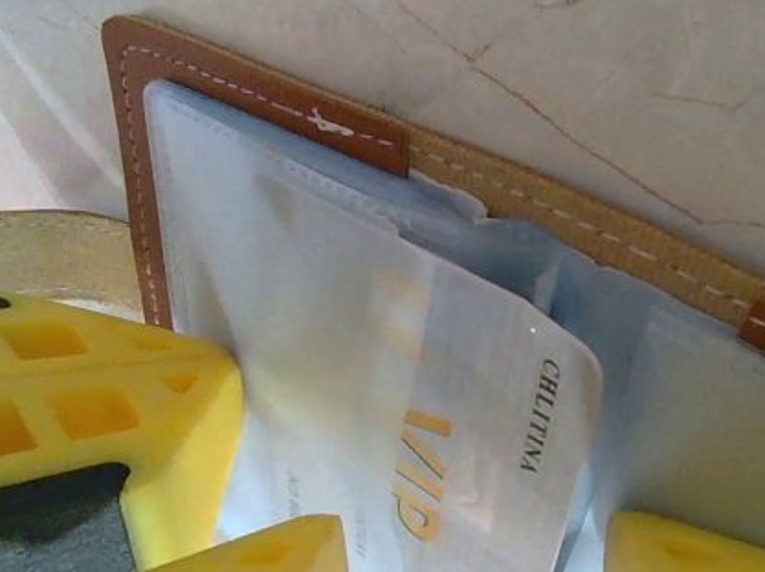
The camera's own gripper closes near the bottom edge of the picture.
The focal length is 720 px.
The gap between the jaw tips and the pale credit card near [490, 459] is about 12 mm.
